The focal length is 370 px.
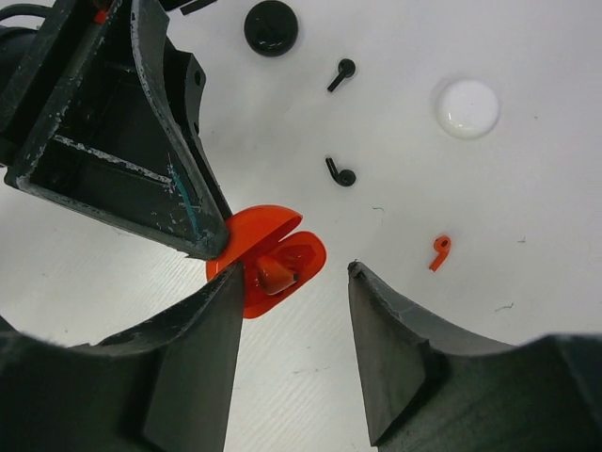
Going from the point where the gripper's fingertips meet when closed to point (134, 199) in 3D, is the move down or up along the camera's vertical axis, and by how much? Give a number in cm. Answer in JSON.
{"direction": "up", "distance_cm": 2.8}

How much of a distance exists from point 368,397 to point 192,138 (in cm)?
13.7

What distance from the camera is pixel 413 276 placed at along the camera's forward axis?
0.319 m

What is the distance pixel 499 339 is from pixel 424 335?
0.930 ft

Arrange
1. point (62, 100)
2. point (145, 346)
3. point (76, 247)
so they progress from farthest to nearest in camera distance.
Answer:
1. point (76, 247)
2. point (62, 100)
3. point (145, 346)

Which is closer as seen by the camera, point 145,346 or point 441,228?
point 145,346

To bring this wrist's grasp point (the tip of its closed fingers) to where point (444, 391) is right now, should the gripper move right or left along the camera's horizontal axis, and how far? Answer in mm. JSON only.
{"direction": "right", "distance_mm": 23}

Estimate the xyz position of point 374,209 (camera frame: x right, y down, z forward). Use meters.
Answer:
(0.065, -0.016, 0.325)

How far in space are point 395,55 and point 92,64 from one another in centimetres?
26.5

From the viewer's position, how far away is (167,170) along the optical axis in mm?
148

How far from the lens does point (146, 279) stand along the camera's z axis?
0.341 m

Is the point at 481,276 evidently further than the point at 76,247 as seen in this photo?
No

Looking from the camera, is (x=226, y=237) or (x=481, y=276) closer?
(x=226, y=237)

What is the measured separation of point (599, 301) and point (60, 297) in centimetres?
48.2

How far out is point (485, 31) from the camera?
12.67 inches

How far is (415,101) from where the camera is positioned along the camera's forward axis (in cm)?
32.5

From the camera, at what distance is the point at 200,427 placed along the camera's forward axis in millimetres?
82

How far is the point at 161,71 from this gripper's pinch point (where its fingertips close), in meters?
0.104

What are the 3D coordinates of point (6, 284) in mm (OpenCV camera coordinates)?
(-287, 56, 354)

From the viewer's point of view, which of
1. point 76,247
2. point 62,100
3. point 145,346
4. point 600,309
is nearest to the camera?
point 145,346

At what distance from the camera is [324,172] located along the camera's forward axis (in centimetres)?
33.0

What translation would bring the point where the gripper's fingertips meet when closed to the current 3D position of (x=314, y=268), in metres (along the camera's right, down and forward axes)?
(0.008, 0.001, 0.011)

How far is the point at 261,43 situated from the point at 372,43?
0.101 metres

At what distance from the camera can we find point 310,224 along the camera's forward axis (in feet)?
1.080

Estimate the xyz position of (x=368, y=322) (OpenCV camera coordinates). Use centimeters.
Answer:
(1.9, 2.8, 10.6)

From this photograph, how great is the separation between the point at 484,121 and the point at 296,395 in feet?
0.937

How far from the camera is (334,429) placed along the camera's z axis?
320mm
